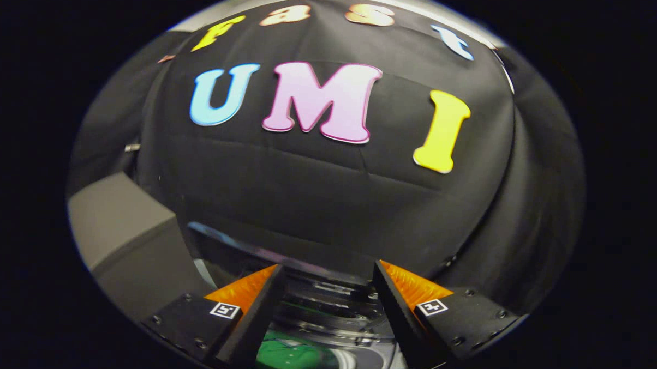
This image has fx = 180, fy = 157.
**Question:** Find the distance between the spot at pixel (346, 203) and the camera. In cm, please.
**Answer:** Approx. 62.3 cm.

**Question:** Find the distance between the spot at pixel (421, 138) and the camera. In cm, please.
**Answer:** Approx. 52.3 cm.

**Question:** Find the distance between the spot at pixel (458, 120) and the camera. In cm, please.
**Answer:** Approx. 47.7 cm.

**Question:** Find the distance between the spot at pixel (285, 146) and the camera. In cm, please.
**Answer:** Approx. 58.8 cm.

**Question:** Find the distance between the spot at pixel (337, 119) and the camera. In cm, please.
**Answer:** Approx. 54.0 cm.

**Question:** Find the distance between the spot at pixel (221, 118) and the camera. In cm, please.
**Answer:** Approx. 56.7 cm.

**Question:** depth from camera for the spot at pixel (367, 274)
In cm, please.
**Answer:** Approx. 71.7 cm.

